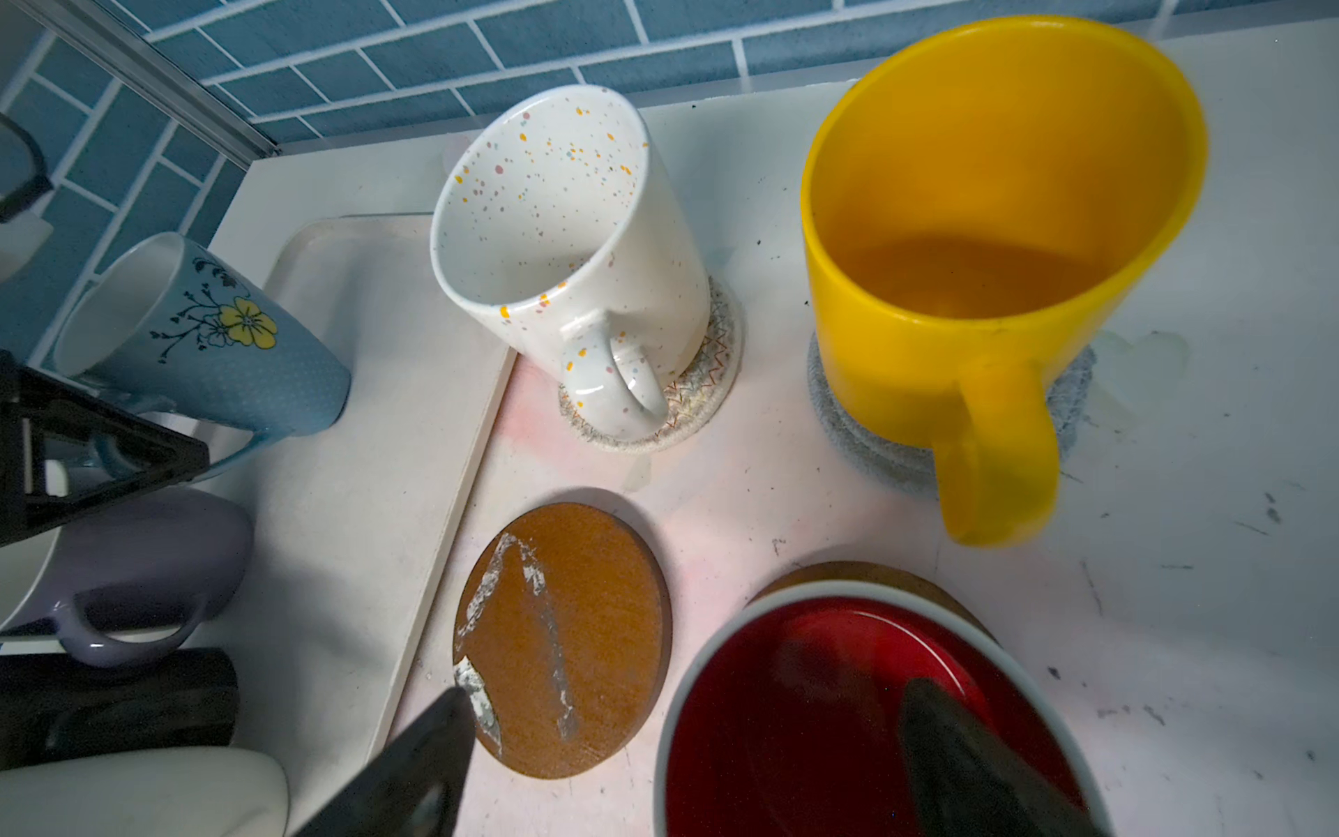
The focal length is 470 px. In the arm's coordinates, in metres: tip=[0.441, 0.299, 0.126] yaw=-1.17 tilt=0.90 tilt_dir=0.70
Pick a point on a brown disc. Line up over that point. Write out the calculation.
Brown disc: at (565, 600)
Spot straight below the gripper: (700, 698)
Offset right in the image ≈ -0.090 m
Offset up in the image ≈ 0.027 m
Image right, in the arm's axes = (cos(yaw), sin(yaw)) = (cos(-1.17), sin(-1.17)) = (0.390, -0.921)
Image up, in the arm's axes = (-sin(yaw), cos(yaw)) = (0.921, 0.390)
Move = offset right × image right + offset up × image up = -0.090 × (0.390, -0.921) + 0.027 × (0.921, 0.390) = (-0.010, 0.093) m
Goal = tip + move = (0.441, 0.299) + (-0.010, 0.093) = (0.431, 0.392) m
Length of the move = √((-0.010)² + 0.093²) = 0.094 m
Lined up to begin with (within 0.02 m)? 0.094 ≥ 0.02, so no
